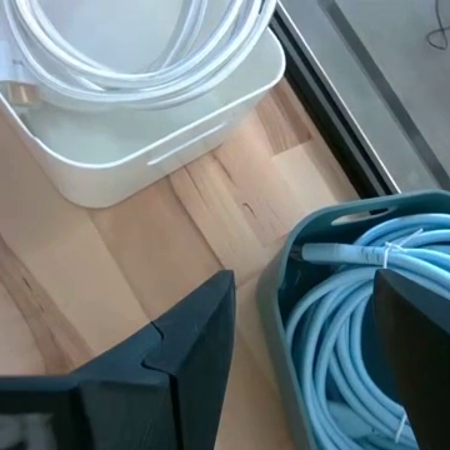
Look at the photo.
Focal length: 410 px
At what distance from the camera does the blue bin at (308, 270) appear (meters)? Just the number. 0.244
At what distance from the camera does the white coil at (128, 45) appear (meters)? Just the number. 0.278
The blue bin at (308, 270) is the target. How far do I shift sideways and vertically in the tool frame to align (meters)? right 0.009, then down 0.057
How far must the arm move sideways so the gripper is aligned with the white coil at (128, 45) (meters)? left 0.112
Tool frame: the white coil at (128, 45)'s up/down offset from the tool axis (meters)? up 0.072
